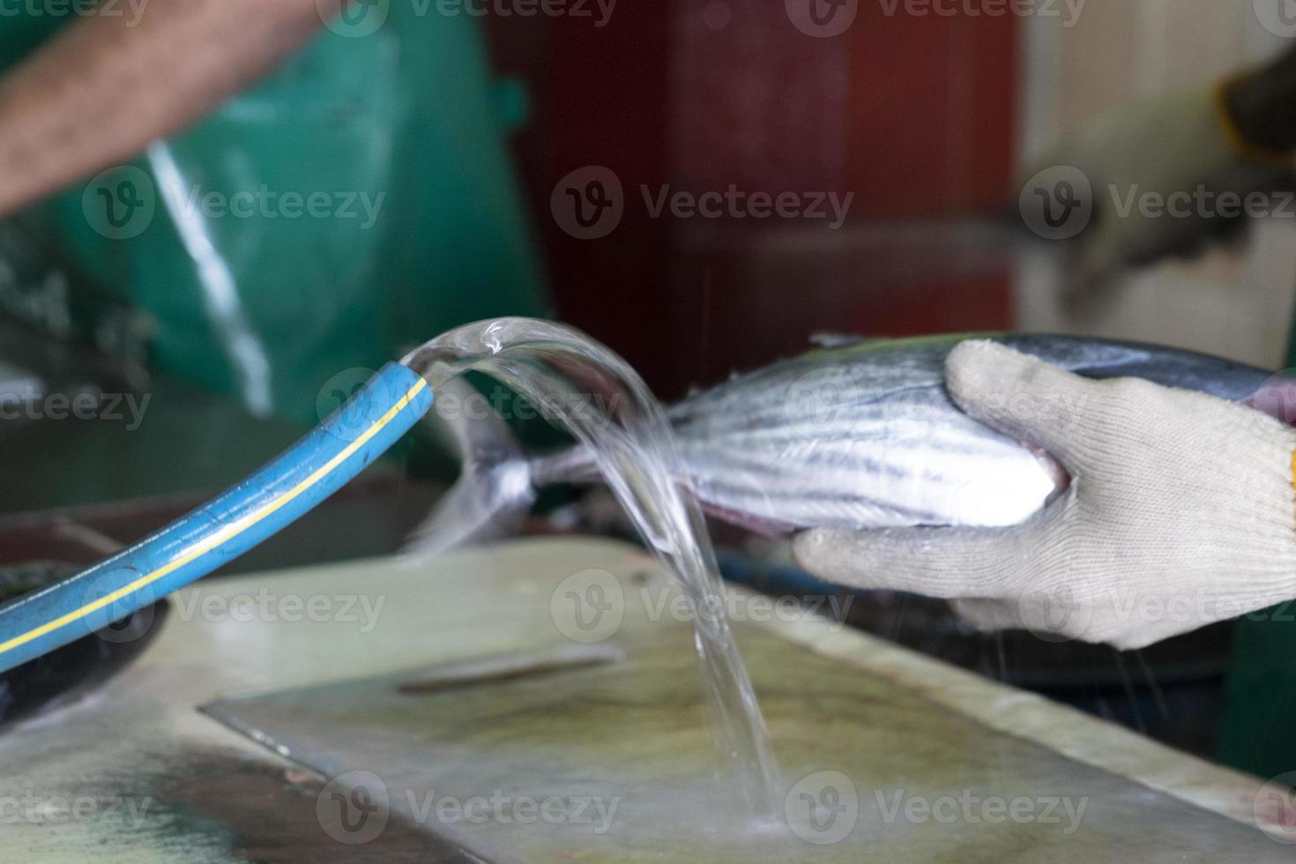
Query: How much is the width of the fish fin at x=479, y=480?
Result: Just about 39 mm.
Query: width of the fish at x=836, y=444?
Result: roughly 87 mm
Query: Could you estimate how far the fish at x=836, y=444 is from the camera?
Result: I'd say 1032 mm.
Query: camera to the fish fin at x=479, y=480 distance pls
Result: Approximately 1133 mm.
